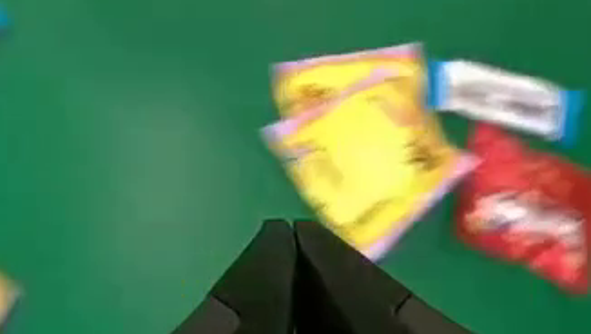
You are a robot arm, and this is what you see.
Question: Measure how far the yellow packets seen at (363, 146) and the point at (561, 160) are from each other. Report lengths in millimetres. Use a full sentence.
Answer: Going straight from the yellow packets seen at (363, 146) to the point at (561, 160) covers 127 mm.

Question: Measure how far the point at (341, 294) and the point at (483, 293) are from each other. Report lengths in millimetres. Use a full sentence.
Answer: Going straight from the point at (341, 294) to the point at (483, 293) covers 261 mm.

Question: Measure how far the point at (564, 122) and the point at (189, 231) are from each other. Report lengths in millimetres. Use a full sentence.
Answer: Going straight from the point at (564, 122) to the point at (189, 231) covers 229 mm.

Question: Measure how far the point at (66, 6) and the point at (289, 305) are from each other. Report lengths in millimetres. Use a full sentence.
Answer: Going straight from the point at (66, 6) to the point at (289, 305) covers 279 mm.

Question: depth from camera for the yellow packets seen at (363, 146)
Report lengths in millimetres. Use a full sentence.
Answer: The z-distance from the camera to the yellow packets seen at (363, 146) is 305 mm.

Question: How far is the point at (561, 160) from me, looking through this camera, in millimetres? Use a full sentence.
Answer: In this image, the depth of the point at (561, 160) is roughly 351 mm.

